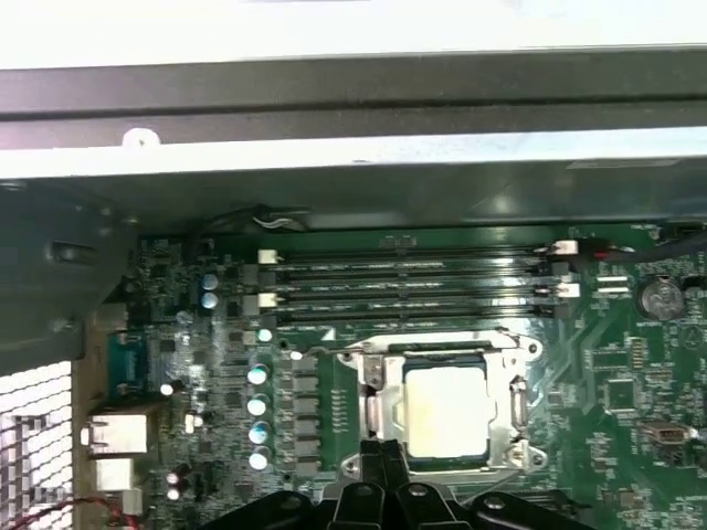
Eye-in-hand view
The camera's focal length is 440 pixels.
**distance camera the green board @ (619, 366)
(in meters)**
~0.219 meters

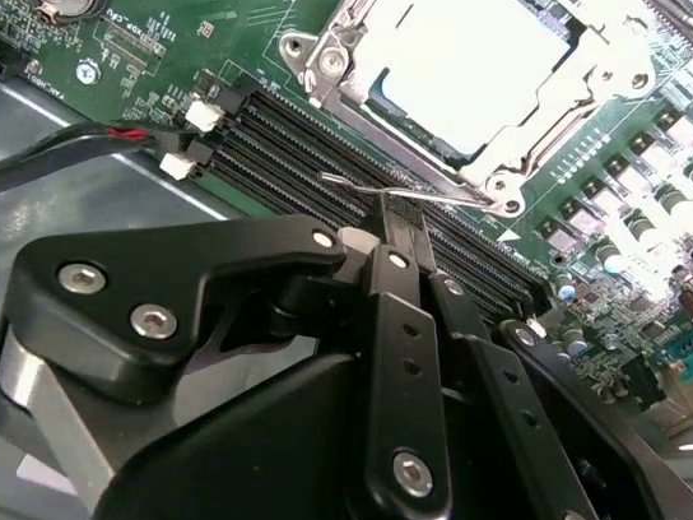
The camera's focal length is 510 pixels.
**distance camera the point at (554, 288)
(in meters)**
~0.197 meters

